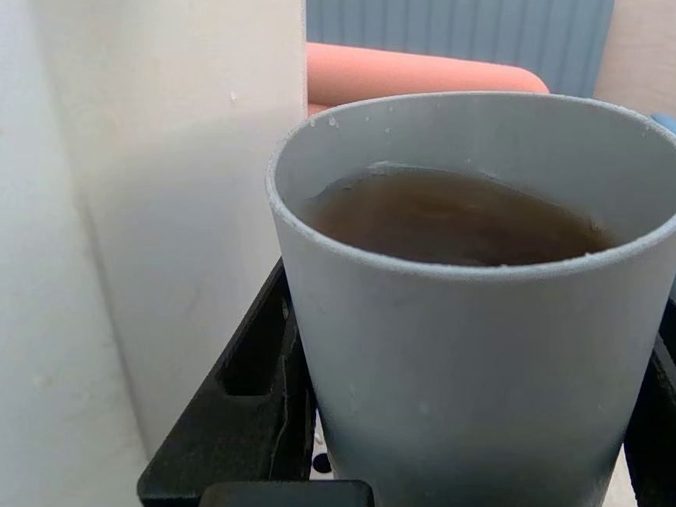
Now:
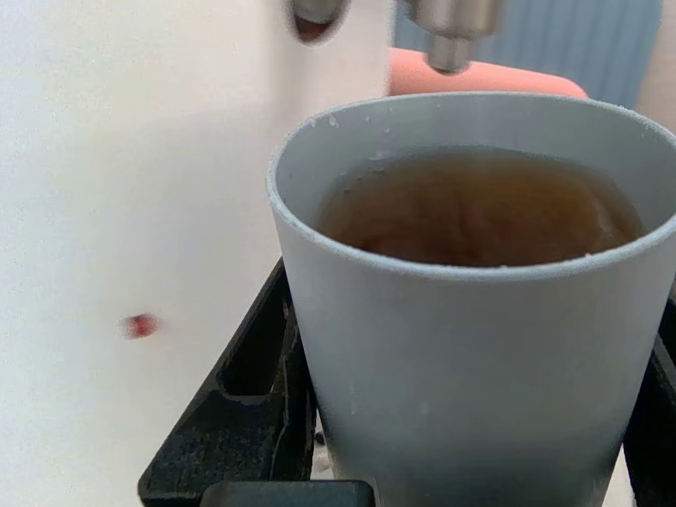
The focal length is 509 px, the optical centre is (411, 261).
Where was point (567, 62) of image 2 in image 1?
[522, 51]
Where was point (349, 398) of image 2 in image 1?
on the gripper
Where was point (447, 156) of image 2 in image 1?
moved
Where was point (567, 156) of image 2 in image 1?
moved
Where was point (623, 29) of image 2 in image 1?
[577, 14]
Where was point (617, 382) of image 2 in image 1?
on the gripper
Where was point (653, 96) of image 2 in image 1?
[612, 82]
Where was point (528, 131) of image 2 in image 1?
moved
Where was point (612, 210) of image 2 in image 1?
moved
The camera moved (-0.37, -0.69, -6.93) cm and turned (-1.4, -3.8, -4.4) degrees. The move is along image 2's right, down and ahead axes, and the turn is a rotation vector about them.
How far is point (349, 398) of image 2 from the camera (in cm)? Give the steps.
Same point in image 1: it moves with the camera, so can't triangulate
Depth by eye ≈ 7.4 cm
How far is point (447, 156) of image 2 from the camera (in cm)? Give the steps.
Same point in image 1: it moved, so can't triangulate
Depth by eye ≈ 11.0 cm
